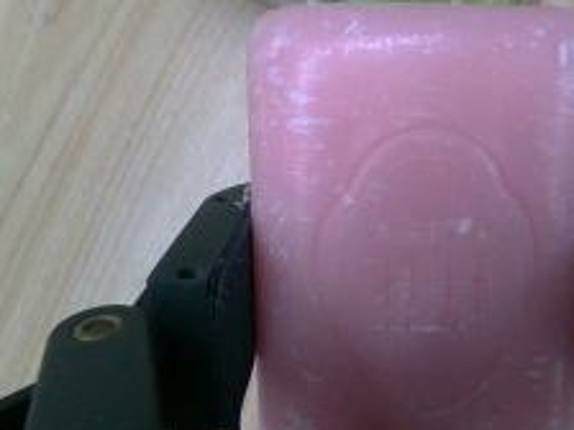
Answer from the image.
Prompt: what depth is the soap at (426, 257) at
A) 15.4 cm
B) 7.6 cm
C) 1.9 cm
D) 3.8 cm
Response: B)

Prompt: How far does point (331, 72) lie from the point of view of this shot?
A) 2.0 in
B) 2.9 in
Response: B)

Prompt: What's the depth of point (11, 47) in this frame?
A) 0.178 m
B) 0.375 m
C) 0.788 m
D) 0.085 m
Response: A)

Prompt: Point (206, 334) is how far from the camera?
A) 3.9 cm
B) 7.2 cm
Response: B)

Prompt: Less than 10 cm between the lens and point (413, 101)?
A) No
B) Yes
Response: B)

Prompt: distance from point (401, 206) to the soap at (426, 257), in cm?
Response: 0.8 cm.

